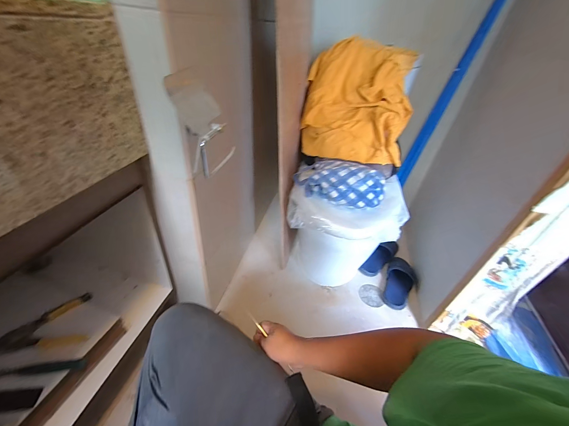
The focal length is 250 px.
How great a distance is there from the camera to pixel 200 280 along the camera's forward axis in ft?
2.589

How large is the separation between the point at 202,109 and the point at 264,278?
2.494 feet

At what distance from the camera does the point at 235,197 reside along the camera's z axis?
34.36 inches

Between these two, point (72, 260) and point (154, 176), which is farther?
point (72, 260)

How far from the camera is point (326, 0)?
43.52 inches

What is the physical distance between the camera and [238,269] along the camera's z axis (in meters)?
1.091

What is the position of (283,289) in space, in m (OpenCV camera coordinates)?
(-0.005, 0.325, 1.042)

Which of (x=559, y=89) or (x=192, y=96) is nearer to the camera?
(x=192, y=96)

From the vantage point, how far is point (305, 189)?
83.3 cm

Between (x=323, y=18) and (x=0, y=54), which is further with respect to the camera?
(x=323, y=18)

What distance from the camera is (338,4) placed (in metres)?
1.088

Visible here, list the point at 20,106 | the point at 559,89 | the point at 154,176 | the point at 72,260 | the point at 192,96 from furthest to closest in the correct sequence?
the point at 72,260 > the point at 559,89 > the point at 154,176 > the point at 192,96 > the point at 20,106

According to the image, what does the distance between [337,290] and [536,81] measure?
966mm

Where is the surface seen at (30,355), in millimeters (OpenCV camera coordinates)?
(-620, 347, 602)

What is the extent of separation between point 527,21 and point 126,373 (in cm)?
166.2

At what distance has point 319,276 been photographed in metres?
1.084

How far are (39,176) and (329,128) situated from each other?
76.5 centimetres

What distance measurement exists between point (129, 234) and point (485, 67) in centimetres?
151.8

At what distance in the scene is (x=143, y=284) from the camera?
2.790 ft

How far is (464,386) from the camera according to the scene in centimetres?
18.0

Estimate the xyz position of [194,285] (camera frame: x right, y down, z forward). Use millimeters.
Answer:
(-298, 242, 818)

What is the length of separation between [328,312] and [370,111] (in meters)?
0.770

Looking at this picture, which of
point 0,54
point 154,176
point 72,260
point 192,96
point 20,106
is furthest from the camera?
point 72,260
